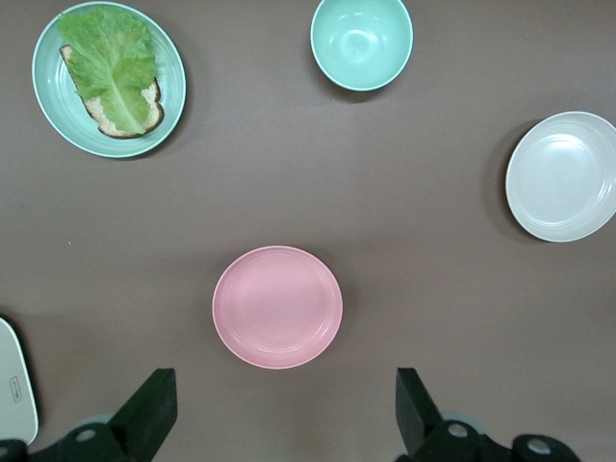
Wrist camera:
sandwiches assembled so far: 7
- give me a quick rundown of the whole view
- A pink plate sits near the middle, with a white plate on the right and a mint green bowl up top. At the upper left, a mint plate holds a slice of bread with a lettuce leaf on it. Two dark gripper fingers show along the bottom, and a white rounded object is cut off at the left edge.
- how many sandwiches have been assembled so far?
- 7 sandwiches have been assembled so far.
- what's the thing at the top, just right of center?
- a mint green bowl
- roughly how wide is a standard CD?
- about 12 cm
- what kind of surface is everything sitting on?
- It's a plain, smooth grey-brown surface.
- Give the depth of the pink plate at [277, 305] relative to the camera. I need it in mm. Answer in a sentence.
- In camera coordinates, the pink plate at [277, 305] has a depth of 590mm.
